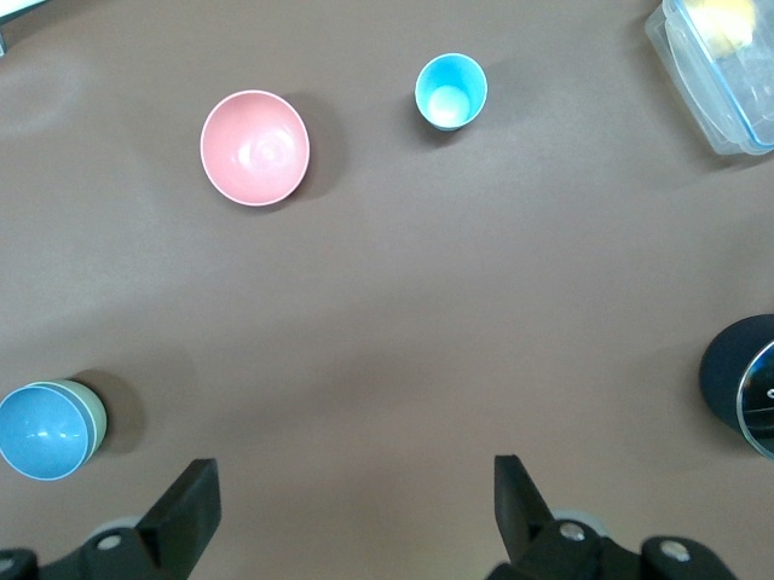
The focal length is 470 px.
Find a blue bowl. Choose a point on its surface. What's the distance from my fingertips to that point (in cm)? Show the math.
Where the fingertips would meet: at (359, 462), depth ≈ 16.4 cm
Blue bowl: at (44, 433), depth ≈ 66.4 cm
Ahead = object depth - fingertip depth = 66.4 - 16.4 = 50.0 cm
Right of the fingertips ≈ -48.5 cm
Down from the fingertips ≈ 14.3 cm
Total distance = √(ahead² + right² + down²) = √(50.0² + (-48.5)² + 14.3²) = 71.1 cm
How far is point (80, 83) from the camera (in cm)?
62.6
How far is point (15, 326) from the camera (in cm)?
69.2
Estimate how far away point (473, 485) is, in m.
0.658
